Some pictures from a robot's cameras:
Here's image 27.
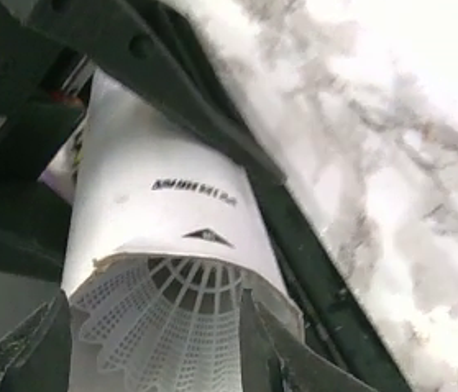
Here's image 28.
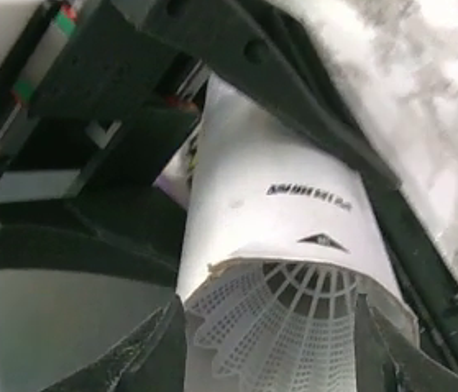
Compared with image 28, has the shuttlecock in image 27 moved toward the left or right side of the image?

Left

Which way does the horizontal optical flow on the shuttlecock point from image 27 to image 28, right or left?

Right

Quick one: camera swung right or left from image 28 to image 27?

Right

